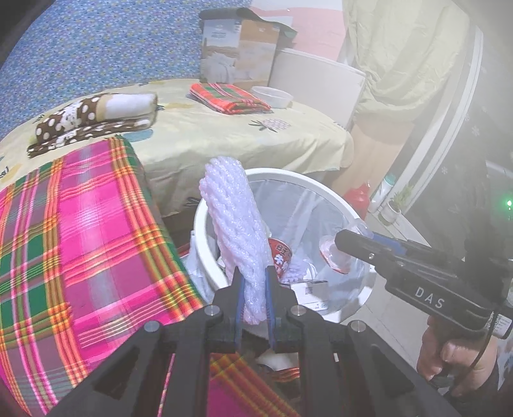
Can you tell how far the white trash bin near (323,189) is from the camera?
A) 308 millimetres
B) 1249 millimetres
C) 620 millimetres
A
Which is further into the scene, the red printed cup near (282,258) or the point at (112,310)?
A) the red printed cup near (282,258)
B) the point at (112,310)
A
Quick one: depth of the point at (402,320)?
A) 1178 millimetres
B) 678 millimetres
B
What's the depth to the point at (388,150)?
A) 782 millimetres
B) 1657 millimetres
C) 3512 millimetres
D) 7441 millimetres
A
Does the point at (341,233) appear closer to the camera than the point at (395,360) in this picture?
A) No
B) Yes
A
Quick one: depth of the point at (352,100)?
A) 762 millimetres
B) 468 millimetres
A
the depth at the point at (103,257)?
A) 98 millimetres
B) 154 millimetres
B
